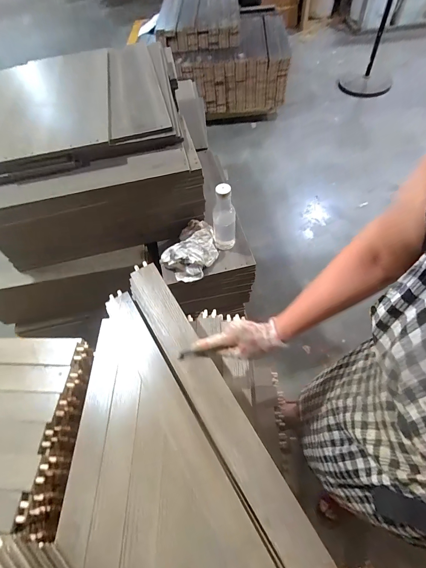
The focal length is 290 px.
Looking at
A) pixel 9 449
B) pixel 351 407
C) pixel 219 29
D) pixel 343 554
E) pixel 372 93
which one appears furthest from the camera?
pixel 372 93

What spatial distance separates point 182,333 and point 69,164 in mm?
519

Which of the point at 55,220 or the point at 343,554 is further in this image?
the point at 343,554

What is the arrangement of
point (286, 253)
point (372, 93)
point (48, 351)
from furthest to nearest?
point (372, 93) → point (286, 253) → point (48, 351)

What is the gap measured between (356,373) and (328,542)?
0.807 meters

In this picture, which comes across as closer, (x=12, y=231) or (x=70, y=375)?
(x=70, y=375)

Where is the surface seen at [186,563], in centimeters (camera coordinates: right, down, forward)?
(-4.2, 44.4, 46.4)

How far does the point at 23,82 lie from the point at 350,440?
1488 millimetres

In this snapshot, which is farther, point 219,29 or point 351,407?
point 219,29

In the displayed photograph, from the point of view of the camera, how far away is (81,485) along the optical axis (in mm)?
526

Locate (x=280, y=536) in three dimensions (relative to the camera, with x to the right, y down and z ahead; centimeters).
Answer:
(8.7, 32.7, 37.8)

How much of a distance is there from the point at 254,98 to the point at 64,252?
170.8cm

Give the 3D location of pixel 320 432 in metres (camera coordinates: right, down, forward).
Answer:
(0.210, 0.292, 0.573)

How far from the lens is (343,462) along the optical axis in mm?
489

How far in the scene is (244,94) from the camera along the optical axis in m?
1.899

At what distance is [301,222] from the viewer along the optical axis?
162.8cm

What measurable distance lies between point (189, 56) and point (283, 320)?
189.1cm

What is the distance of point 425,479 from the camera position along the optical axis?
32.6 cm

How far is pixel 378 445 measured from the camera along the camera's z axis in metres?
0.400

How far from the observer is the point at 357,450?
1.520ft

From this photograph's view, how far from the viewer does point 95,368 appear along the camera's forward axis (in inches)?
25.72

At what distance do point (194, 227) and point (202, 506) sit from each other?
0.635 meters

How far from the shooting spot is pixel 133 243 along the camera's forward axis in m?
0.902
